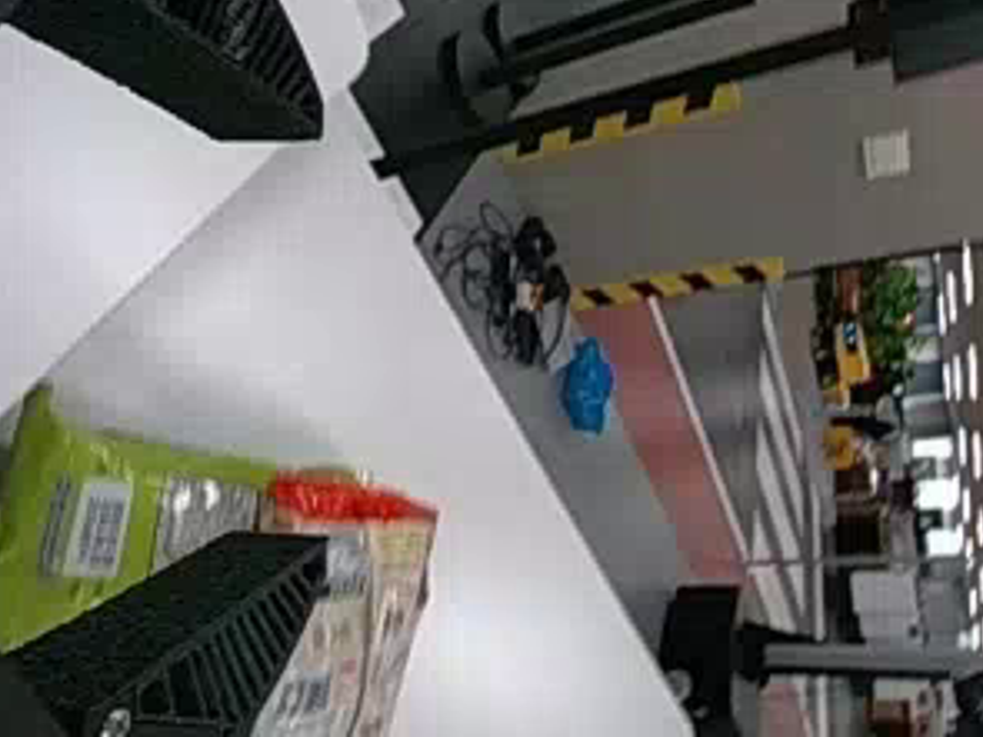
| distance from camera to the white label seen at [104, 495] | 0.308 meters |
